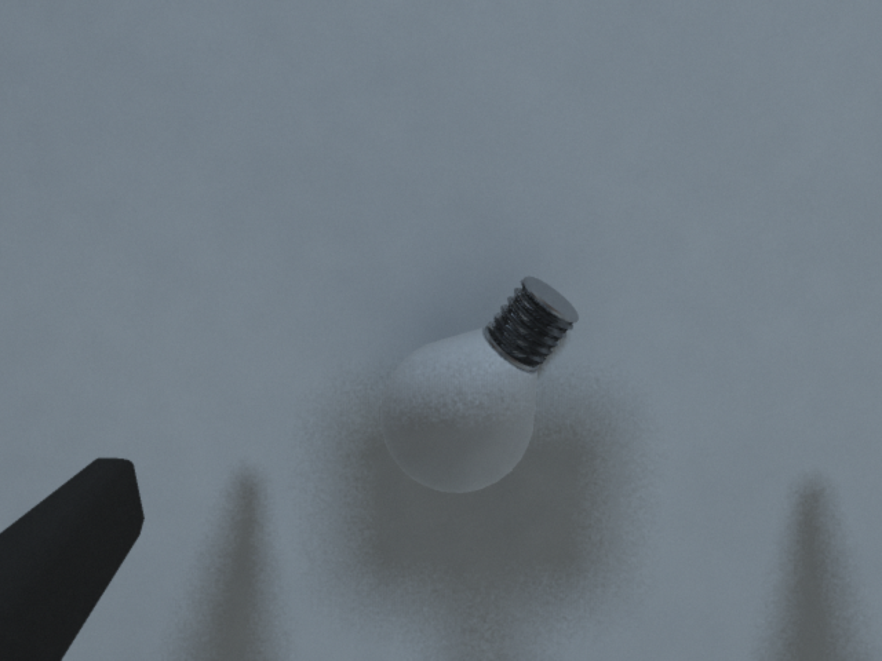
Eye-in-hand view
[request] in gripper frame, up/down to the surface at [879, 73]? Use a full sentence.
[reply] For the arm to point straight at the surface at [879, 73], its up/down shift in the gripper's own frame is 48 millimetres up.
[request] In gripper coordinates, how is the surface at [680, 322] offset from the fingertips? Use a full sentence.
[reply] Seen from the gripper's frame, the fingertips reach the surface at [680, 322] by moving 27 millimetres to the right, 3 millimetres up and 52 millimetres forward.
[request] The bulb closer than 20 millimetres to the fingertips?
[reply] No
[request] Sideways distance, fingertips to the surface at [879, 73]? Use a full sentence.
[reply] The off-center distance of the surface at [879, 73] from the gripper centerline is 55 millimetres to the right.
